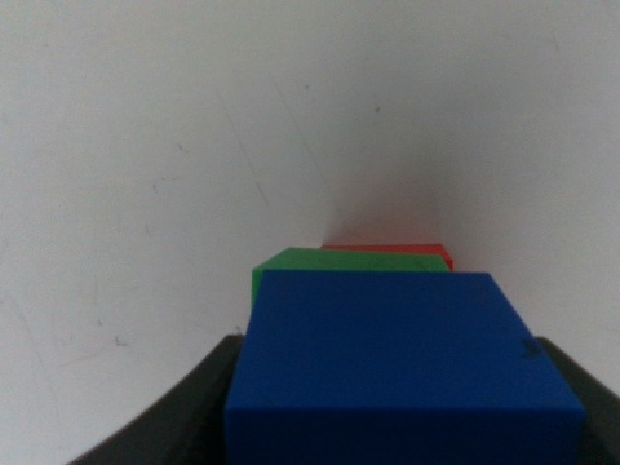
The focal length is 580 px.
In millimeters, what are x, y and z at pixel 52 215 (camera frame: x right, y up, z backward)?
(-106, 7, -247)

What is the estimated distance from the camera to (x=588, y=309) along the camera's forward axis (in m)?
0.229

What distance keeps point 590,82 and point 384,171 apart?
0.289ft

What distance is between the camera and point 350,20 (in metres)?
0.234

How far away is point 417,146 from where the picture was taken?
23.3 centimetres

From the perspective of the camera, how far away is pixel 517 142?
23.0 cm

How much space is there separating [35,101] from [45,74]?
1.2 centimetres

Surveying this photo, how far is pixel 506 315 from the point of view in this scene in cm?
12.7

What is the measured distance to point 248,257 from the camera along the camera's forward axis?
0.241m

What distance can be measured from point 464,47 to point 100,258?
6.73 inches

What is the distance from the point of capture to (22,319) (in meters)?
0.250

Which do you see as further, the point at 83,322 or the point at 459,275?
the point at 83,322

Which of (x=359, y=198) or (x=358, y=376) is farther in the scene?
(x=359, y=198)

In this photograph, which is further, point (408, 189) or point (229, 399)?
point (408, 189)

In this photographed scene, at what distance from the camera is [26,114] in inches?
9.72

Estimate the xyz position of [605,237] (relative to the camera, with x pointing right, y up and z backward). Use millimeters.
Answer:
(117, -2, -228)

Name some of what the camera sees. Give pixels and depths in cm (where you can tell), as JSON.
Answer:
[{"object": "green cube", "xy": [323, 262]}, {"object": "blue cube", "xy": [399, 368], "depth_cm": 10.2}]

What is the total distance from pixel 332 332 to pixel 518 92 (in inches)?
6.22
